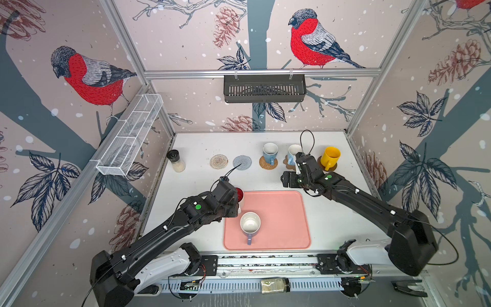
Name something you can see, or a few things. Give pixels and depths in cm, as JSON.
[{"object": "white mug purple handle", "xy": [250, 223], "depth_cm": 84.6}, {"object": "white wire mesh basket", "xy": [149, 104], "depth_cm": 93.9}, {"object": "black hanging basket", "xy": [263, 89], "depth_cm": 107.3}]
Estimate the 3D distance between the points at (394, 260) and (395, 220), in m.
0.104
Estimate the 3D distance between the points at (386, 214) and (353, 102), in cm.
82.4
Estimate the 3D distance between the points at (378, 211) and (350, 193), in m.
0.079
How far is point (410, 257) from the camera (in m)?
0.409
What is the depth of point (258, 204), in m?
0.908
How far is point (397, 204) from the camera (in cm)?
85.9
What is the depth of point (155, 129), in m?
1.092
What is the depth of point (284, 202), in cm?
91.2
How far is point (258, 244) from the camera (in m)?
0.798
